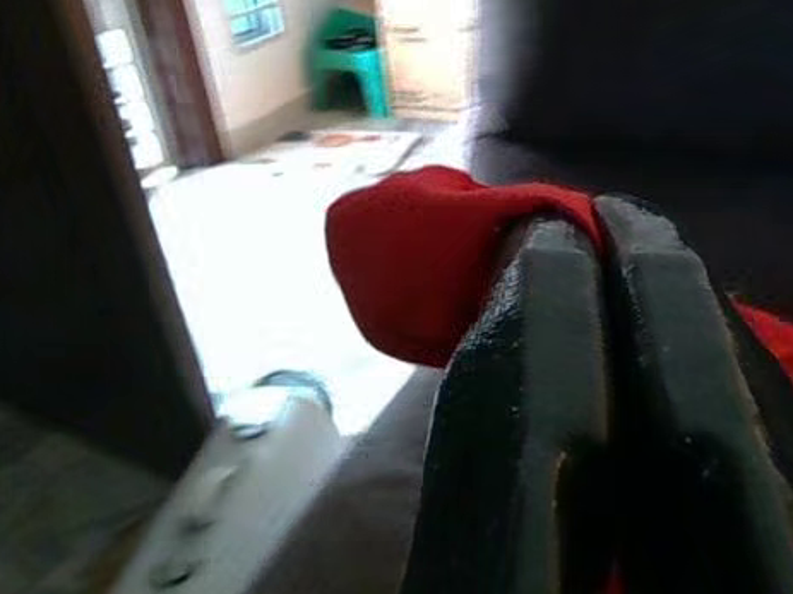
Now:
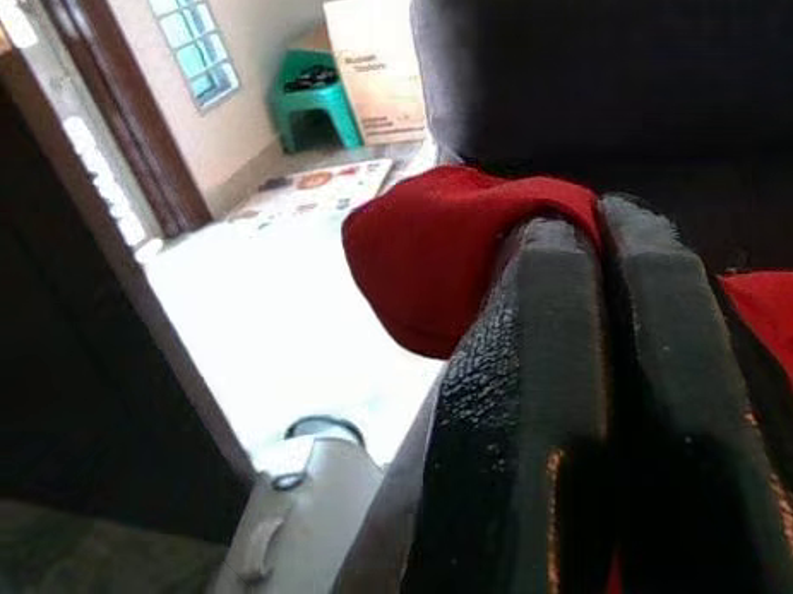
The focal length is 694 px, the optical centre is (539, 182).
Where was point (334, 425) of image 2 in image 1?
[305, 385]
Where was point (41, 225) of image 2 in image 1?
[54, 120]
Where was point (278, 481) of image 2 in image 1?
[237, 430]
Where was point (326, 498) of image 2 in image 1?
[283, 455]
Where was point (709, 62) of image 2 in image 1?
[786, 67]
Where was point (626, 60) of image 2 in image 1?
[695, 50]
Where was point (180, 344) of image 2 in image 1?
[169, 270]
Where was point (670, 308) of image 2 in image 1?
on the gripper
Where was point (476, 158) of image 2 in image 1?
[514, 128]
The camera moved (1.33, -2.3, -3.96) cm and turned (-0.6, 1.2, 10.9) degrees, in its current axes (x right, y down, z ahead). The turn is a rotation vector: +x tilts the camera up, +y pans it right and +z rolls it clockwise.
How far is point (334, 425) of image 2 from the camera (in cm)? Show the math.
Same point in image 1: (305, 385)
Lens distortion: small
Corrected for the turn = (305, 385) rotated by (0.6, -1.2, -10.9) degrees = (332, 421)
Parallax in y = 421 - 425 = -4 px, too small to triangulate
Depth by eye ≈ 104.9 cm
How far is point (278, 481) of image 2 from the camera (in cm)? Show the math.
Same point in image 1: (237, 430)
Lens distortion: small
Corrected for the turn = (237, 430) rotated by (0.6, -1.2, -10.9) degrees = (273, 478)
Parallax in x = 273 - 278 = -5 px, too small to triangulate
Depth by eye ≈ 93.9 cm
